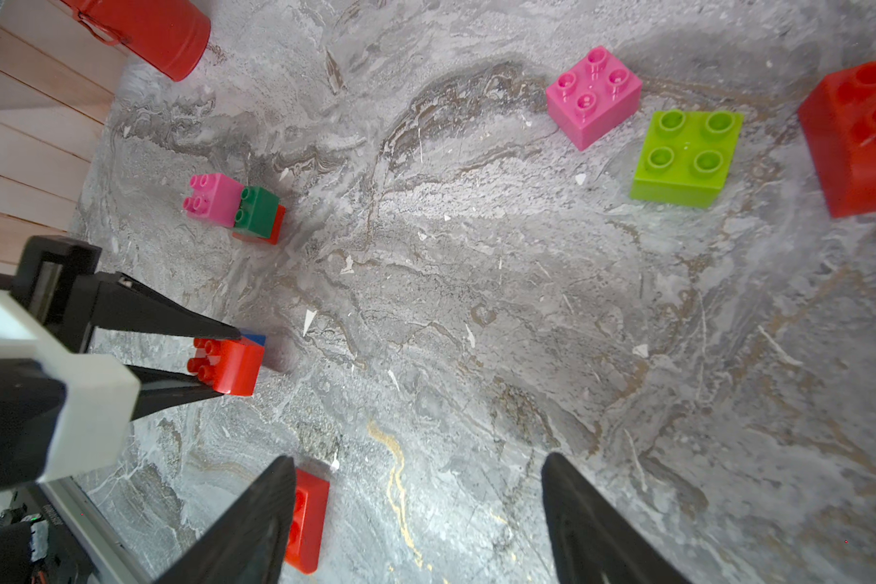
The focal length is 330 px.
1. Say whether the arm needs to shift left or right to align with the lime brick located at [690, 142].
right
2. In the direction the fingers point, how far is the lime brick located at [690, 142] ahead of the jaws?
9.1 cm
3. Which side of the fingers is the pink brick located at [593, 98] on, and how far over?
8.3 cm right
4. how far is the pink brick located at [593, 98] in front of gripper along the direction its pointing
12.0 cm
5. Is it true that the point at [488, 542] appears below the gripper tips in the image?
yes
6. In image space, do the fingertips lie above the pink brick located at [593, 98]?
no
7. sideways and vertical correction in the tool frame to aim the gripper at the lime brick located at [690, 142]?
11.6 cm right and 7.7 cm up
